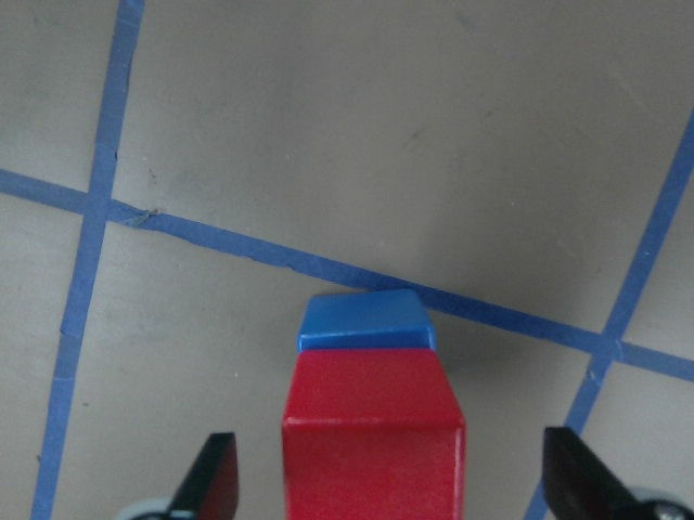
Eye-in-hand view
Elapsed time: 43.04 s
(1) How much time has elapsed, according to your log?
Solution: 43.04 seconds
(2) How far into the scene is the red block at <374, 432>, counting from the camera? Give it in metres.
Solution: Approximately 0.135 m.
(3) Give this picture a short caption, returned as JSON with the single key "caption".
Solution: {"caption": "Red and blue blocks on a grey floor with blue tape lines"}
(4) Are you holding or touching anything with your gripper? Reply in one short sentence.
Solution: No, my gripper is open and isn't holding anything.
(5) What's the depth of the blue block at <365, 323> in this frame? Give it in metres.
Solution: Approximately 0.187 m.
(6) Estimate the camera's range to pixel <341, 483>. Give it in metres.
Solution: Approximately 0.137 m.
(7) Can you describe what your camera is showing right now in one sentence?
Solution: A red block sits in front of a blue block on a grey surface marked with lines of blue tape, with the dark tips of a gripper at the bottom edge.
